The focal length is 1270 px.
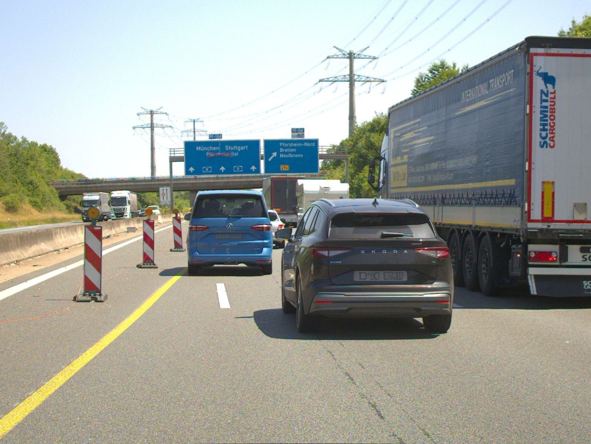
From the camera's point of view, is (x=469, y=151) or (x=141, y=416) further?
(x=469, y=151)

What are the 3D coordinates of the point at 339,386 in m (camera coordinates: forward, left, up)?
(10.65, -0.37, -1.37)

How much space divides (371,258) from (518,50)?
23.1ft

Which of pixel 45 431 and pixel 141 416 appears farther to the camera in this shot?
pixel 141 416

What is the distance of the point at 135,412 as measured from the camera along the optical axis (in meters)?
9.21

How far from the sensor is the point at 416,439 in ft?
27.2

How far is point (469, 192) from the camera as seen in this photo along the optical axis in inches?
929

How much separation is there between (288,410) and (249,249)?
1787cm

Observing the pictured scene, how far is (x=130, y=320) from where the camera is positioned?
53.8 feet

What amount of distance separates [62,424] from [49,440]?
2.12ft

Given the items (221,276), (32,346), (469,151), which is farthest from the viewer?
(221,276)

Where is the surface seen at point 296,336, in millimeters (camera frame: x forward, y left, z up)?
(14745, -10, -1318)

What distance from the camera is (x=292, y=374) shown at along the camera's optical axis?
11.3 meters

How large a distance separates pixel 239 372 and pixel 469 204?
1266 centimetres

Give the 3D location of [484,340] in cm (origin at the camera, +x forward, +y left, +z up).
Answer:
(1424, -212, -132)

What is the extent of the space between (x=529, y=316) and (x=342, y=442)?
9637 mm

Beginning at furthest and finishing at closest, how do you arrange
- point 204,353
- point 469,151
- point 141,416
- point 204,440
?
point 469,151 → point 204,353 → point 141,416 → point 204,440

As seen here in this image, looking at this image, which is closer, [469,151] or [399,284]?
[399,284]

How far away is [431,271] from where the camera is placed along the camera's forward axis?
1399cm

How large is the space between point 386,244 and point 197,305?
593cm

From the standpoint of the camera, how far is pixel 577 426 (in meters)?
8.81

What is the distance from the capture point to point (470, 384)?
1082 centimetres

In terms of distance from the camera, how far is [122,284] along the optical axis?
23.6 m
